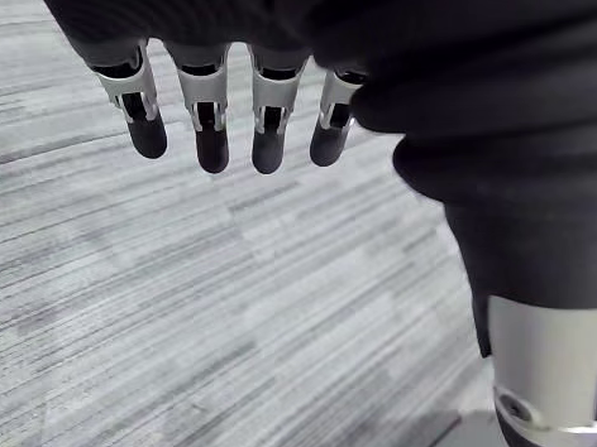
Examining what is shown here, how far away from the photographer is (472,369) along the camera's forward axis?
834mm

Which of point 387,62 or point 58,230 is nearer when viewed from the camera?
point 387,62

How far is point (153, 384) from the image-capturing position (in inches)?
21.77

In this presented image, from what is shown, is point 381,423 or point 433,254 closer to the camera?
point 381,423

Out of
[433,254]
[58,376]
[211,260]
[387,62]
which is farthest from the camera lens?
[433,254]

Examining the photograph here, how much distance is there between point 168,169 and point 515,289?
0.649 meters

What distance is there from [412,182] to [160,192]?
62.0 centimetres

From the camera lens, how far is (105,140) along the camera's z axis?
620 millimetres

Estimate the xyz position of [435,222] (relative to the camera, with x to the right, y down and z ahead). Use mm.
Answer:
(325, -1, 927)

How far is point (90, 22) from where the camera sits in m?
0.081

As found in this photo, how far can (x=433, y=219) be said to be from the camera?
0.927 meters

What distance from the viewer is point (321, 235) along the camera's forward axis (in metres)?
0.765

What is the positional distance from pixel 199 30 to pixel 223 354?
0.593m

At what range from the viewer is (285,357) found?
65.4 centimetres

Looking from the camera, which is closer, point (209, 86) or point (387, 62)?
point (387, 62)

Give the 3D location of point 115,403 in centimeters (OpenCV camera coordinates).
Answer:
(-25.4, 24.9, 52.5)

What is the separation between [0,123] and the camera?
554mm

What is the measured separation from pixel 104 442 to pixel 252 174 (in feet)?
1.572

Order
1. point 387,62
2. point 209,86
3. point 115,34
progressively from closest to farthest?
1. point 387,62
2. point 115,34
3. point 209,86

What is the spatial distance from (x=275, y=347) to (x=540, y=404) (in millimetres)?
589

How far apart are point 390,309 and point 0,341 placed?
645 millimetres

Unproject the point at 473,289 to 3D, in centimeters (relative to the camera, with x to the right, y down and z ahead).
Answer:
(4.1, 1.6, 9.3)

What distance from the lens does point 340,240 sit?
30.80 inches
